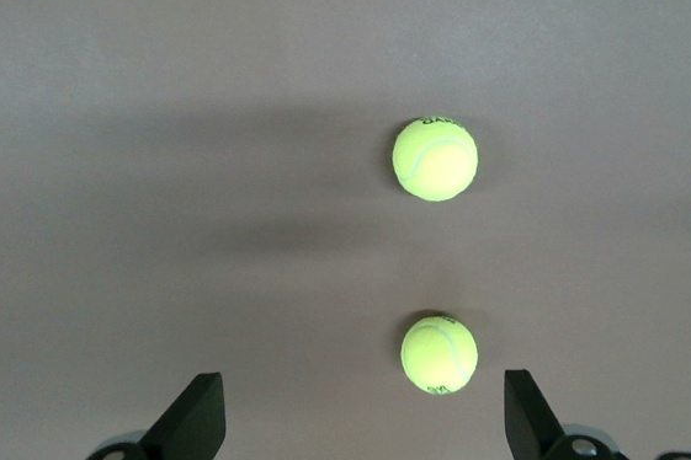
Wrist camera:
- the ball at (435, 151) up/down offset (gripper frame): 0.08 metres up
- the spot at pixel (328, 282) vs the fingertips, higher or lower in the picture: higher
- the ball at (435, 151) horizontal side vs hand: right
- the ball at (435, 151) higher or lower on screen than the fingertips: higher
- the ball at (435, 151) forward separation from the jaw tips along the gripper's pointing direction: 0.20 metres
